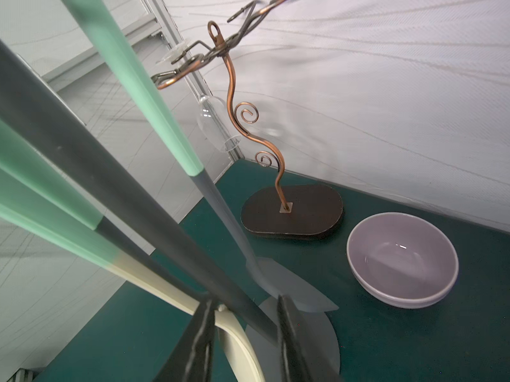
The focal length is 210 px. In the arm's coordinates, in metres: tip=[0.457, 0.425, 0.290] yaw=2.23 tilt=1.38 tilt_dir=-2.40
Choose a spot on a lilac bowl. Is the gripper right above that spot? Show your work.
Lilac bowl: pixel (402, 261)
Spot straight below the gripper: below the image
Gap right in the image: about 0.144 m
Gap up in the image: about 0.137 m
Image right, in the arm's axes = (cos(yaw), sin(yaw)) = (cos(2.23), sin(2.23)) = (-0.612, 0.790)
Image up, in the arm's axes = (-sin(yaw), cos(yaw)) = (-0.790, -0.612)
Move = gap right * image right + gap up * image up = 0.144 * (-0.612, 0.790) + 0.137 * (-0.790, -0.612) = (-0.196, 0.030) m
Goal = tip + move = (0.457, 0.425) + (-0.196, 0.030) = (0.261, 0.455) m
Distance to move = sqrt((-0.196)^2 + 0.030^2) = 0.198 m
Lined up (within 0.02 m)? 0.198 >= 0.02, so no
